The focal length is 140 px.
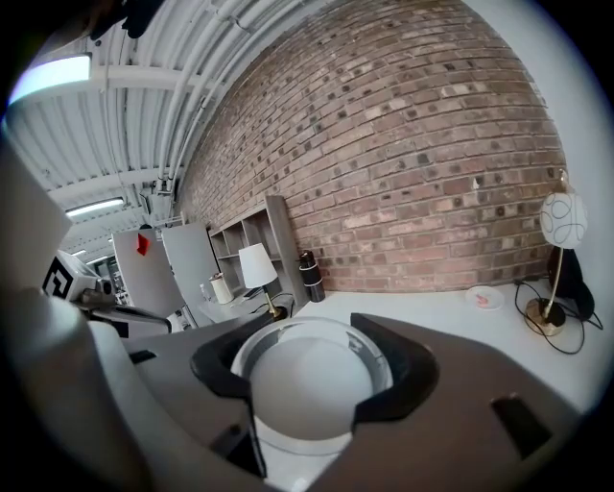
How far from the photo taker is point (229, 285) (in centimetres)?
128.2

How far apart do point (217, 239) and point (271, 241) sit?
2.077 feet

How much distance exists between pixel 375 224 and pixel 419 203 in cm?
18.9

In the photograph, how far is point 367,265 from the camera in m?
0.625

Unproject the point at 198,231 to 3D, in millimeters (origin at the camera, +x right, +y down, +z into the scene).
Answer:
(-1265, -163, 1428)

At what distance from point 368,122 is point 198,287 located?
77.74 inches

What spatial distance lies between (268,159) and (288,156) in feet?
0.540

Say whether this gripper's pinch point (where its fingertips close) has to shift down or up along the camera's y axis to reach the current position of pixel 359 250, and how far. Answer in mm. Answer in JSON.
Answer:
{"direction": "up", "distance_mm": 30}

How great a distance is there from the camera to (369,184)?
1.736 ft

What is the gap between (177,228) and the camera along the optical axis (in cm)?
124.9

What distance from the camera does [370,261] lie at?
0.613 metres

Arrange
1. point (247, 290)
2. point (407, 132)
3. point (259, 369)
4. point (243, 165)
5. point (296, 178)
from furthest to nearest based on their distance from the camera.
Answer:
point (247, 290), point (243, 165), point (296, 178), point (407, 132), point (259, 369)

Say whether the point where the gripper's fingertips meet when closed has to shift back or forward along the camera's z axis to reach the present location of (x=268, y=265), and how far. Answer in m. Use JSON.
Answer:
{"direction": "forward", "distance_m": 0.530}

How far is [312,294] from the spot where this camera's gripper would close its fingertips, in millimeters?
625

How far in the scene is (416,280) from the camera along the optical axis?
20.18 inches

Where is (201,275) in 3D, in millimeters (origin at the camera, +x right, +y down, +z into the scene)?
(-1205, 340, 1411)

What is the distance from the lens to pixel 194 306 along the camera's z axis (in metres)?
1.280

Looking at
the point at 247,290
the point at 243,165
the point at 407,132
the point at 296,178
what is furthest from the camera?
the point at 247,290

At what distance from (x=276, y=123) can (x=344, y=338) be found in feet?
3.249

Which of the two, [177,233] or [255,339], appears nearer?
[255,339]

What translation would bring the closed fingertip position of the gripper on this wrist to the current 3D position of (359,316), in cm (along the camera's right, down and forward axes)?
(4.4, -0.2, -1.1)

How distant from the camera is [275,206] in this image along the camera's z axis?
2.435ft

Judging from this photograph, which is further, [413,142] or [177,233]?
[177,233]

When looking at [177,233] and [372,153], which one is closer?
[372,153]

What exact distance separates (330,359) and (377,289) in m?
0.648

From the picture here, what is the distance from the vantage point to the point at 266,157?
0.792 m

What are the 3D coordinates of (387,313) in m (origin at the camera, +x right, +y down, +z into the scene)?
(0.298, 0.259, 0.481)
